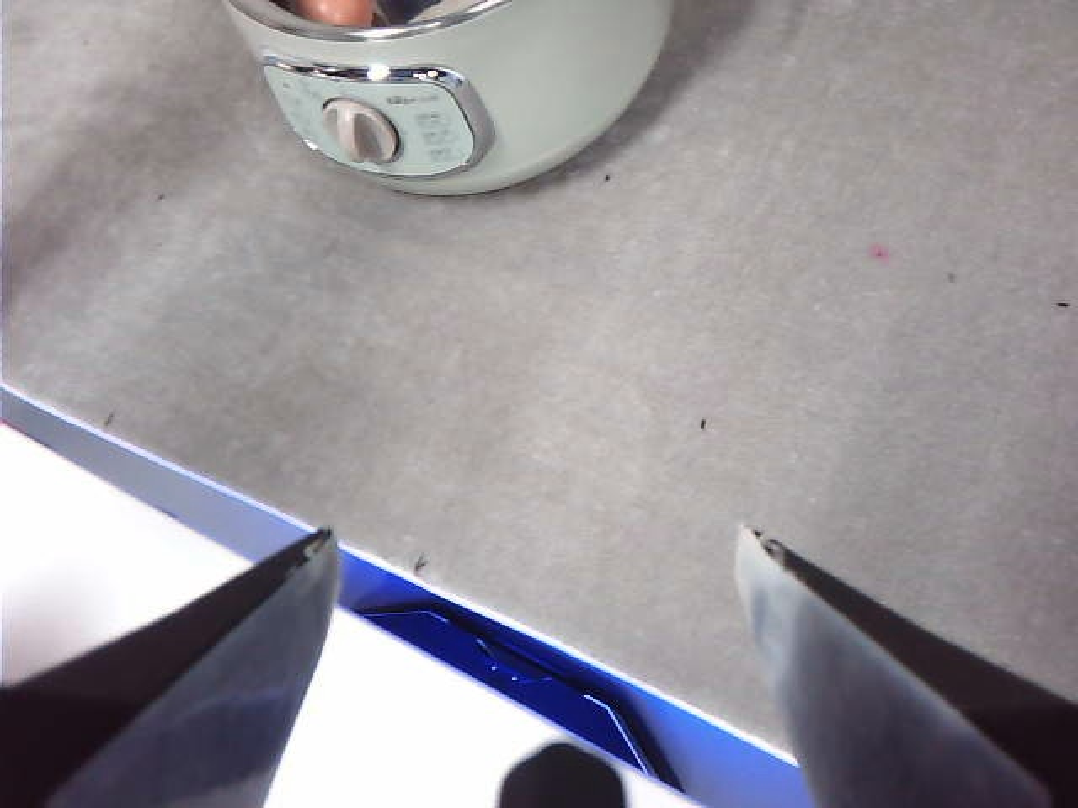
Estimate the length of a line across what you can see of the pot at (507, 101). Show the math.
Physical span ≈ 19.3 cm
Opposite edges: (275, 98), (634, 98)
Span in the image = 634 − 275 = 359 px
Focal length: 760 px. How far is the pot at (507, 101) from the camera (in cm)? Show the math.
Depth = focal length × physical span / span in the image = 760 × 19.3 / 359 = 40.9 cm
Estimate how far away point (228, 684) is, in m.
0.09
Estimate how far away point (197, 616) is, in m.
0.09
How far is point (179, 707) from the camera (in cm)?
8.0
